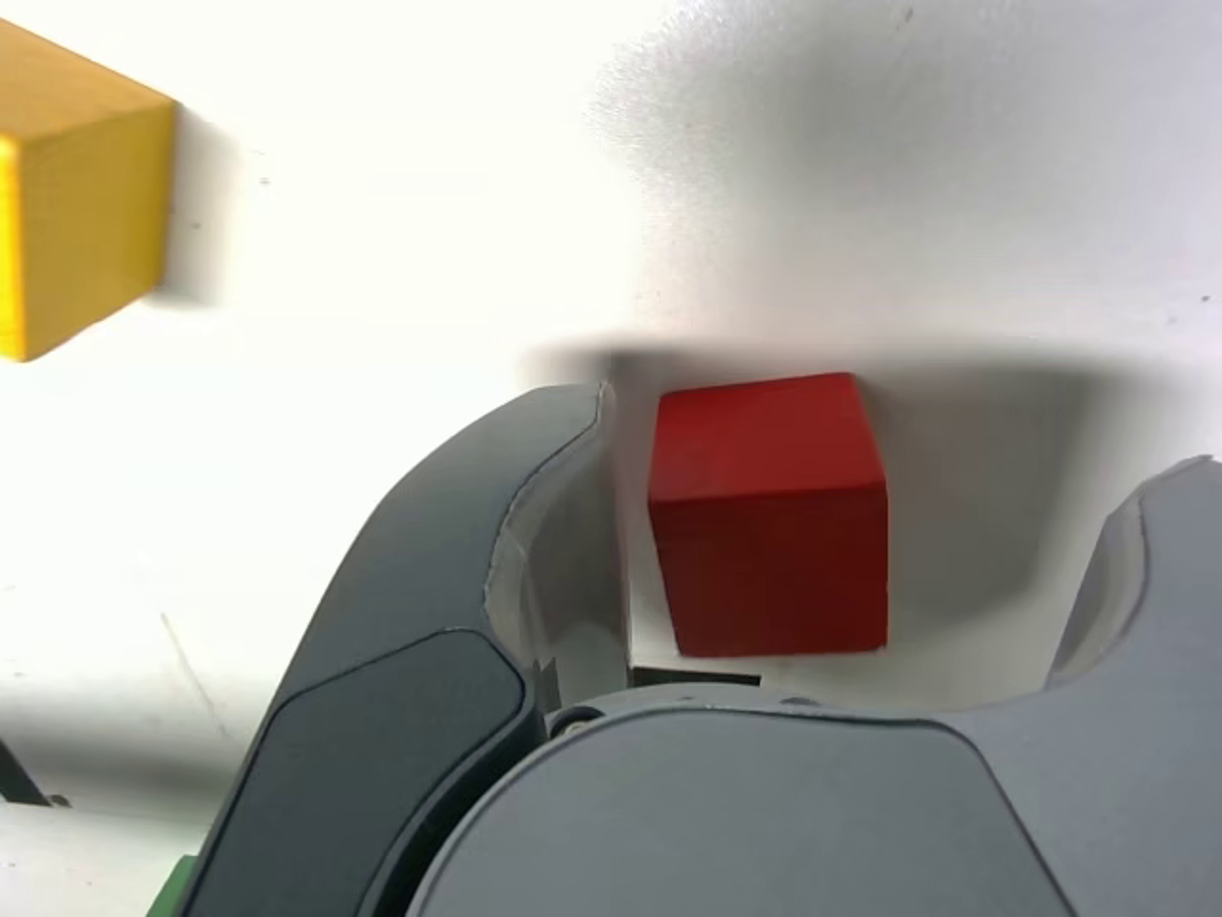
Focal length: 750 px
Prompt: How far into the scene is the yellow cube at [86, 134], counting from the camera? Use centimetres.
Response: Somewhere near 12.1 cm.

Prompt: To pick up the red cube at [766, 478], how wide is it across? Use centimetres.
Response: About 3.9 cm.

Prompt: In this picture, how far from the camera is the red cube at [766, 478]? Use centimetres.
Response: Estimated at 12.9 cm.

